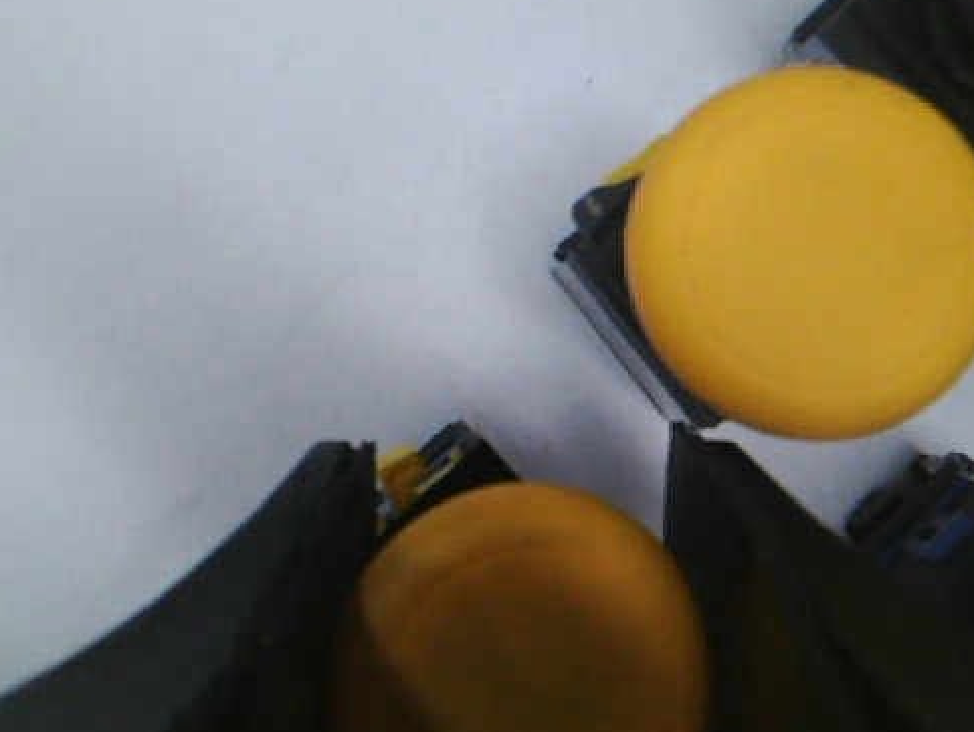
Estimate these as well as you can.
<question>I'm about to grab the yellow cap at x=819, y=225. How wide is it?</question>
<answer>roughly 3.7 cm</answer>
